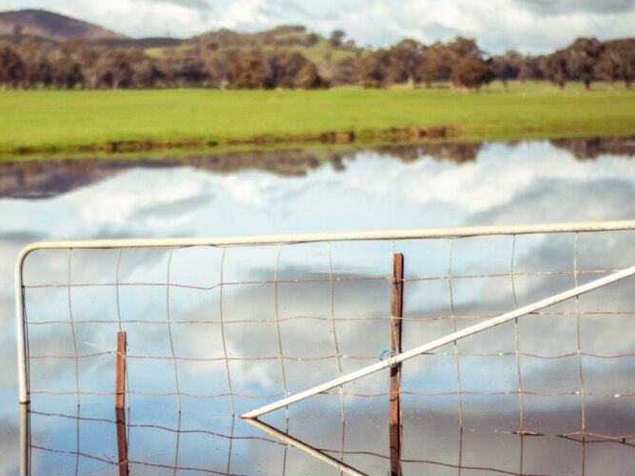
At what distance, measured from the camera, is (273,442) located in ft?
29.3

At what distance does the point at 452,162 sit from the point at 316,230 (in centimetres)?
1643

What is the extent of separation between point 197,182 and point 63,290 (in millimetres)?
15227

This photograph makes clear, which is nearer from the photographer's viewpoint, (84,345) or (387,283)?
(84,345)

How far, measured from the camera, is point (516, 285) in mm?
14890

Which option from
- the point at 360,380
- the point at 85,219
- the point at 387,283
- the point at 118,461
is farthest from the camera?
the point at 85,219

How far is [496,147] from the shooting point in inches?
1753

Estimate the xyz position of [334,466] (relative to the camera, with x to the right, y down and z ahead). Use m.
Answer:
(0.13, 1.77, 8.31)

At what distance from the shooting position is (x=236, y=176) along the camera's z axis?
3241 centimetres

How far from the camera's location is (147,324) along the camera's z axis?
13.4 m

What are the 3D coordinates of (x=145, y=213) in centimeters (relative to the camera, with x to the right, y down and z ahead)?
(-378, -55, 2341)

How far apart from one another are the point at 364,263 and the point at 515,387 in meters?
7.08

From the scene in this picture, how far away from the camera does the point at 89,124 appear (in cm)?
5941

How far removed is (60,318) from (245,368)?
348cm

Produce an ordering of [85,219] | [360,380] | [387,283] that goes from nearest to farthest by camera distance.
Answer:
1. [360,380]
2. [387,283]
3. [85,219]

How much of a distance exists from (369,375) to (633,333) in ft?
11.0

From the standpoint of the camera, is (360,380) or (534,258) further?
(534,258)

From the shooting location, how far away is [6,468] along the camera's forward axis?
819 cm

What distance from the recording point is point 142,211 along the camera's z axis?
77.8ft

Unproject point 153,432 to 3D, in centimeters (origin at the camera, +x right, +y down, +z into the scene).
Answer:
(-141, 168, 915)

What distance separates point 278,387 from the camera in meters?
10.5

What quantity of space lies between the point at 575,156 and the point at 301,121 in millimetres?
26560

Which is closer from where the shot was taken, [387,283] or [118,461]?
[118,461]
